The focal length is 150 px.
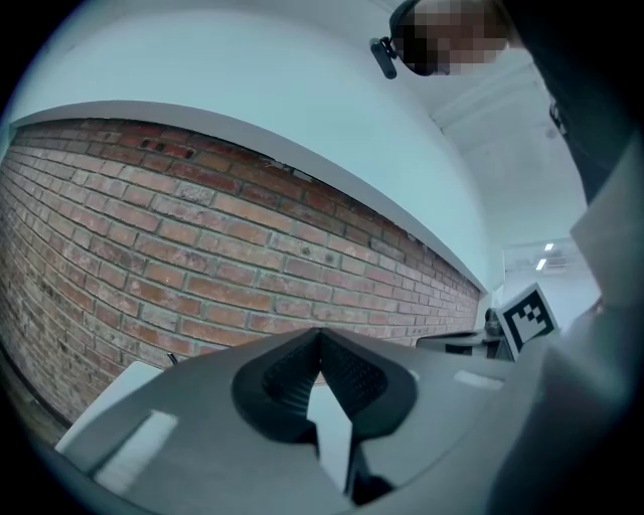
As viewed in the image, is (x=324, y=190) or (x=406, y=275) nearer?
(x=324, y=190)

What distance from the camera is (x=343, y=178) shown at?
0.412 meters

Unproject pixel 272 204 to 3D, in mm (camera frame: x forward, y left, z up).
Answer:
(420, 140, 153)

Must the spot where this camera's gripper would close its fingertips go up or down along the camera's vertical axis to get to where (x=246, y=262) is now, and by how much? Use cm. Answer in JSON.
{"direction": "up", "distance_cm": 3.9}

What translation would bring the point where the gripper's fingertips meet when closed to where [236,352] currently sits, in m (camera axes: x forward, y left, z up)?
(-0.046, 0.050, 0.004)

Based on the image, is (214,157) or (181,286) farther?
(214,157)

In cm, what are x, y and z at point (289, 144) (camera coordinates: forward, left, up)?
(32.3, 7.6, 28.0)

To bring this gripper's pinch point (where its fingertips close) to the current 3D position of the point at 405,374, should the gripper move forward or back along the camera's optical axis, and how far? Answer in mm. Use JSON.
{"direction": "back", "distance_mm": 62}

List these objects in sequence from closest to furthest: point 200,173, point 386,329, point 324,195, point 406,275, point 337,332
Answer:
point 337,332
point 200,173
point 324,195
point 386,329
point 406,275

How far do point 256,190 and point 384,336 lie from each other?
2.380 ft

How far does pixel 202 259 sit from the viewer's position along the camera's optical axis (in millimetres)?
330

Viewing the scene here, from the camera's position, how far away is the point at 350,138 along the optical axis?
1.289ft

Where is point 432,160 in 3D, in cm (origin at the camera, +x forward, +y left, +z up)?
(67.8, -65.4, 56.3)

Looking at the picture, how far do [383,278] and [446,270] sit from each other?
699 millimetres

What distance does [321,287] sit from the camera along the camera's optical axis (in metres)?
0.468

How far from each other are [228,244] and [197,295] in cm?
15.3

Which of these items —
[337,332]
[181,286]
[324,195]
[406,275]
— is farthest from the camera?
[406,275]

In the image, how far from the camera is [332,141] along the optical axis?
1.184 feet

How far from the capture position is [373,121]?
18.22 inches

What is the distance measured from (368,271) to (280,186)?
0.426m

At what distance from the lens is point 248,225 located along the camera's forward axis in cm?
38.8

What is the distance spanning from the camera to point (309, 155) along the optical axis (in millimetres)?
351

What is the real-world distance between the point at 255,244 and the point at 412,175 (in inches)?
25.59

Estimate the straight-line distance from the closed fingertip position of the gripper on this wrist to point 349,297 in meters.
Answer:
0.422

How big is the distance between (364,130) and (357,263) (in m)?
0.478

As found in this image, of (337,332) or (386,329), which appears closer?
(337,332)

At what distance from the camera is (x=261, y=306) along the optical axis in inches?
15.17
